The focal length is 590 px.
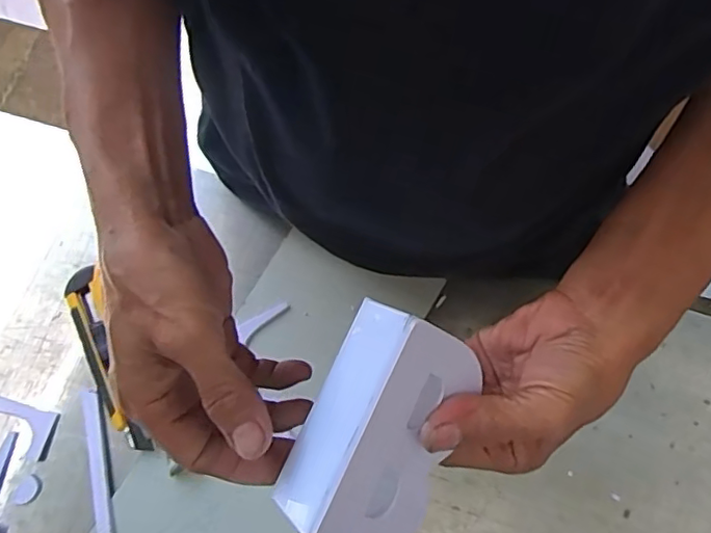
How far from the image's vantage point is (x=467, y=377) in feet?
0.929

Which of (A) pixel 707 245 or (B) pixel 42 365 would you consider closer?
(A) pixel 707 245

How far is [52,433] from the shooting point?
1.607ft

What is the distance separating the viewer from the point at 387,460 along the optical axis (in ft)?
0.881

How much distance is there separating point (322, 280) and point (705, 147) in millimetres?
300

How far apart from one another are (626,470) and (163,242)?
0.390 metres

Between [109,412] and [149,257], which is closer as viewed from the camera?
[149,257]

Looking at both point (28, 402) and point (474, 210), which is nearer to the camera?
point (474, 210)

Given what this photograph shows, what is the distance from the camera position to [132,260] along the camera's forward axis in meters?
0.272

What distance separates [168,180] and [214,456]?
0.464 ft

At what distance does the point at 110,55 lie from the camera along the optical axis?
0.310m

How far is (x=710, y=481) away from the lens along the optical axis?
0.454 m

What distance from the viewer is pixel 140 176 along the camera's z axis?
29.1cm

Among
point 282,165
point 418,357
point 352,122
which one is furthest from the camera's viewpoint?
point 282,165

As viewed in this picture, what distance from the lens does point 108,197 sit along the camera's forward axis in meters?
0.282

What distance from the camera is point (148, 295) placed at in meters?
0.267

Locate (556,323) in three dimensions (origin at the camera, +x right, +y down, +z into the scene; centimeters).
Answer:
(10.7, 3.0, 31.3)

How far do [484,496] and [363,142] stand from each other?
0.984ft

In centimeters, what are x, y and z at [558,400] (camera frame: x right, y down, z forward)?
(9.5, 6.3, 27.5)

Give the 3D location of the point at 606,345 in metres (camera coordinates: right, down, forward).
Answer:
(0.126, 0.040, 0.295)

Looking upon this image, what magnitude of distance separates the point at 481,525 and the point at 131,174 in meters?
0.358

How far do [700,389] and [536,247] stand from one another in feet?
0.727

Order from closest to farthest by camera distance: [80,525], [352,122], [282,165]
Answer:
[352,122] < [282,165] < [80,525]
